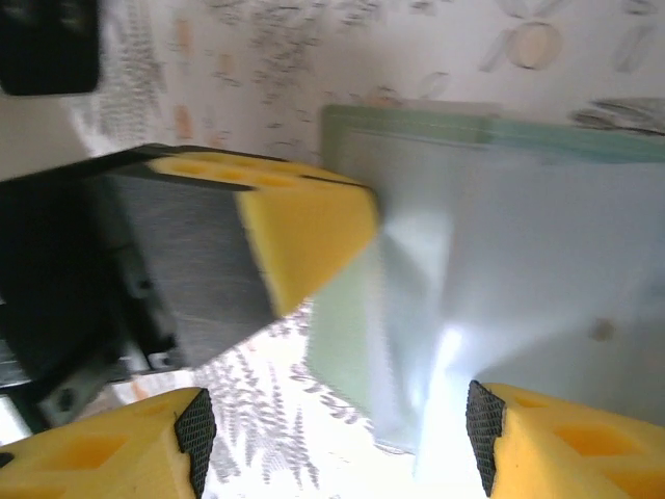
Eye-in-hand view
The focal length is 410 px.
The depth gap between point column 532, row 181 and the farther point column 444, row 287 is 2.6 cm.
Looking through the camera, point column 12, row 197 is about 9.3 cm away.
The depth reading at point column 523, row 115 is 9.2 cm.
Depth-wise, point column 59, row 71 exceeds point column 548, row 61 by 2.7 cm.
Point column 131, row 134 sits 28.5 cm from the camera.
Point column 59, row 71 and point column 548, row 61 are 12.5 cm apart.
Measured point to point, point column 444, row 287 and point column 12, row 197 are 11.2 cm apart.
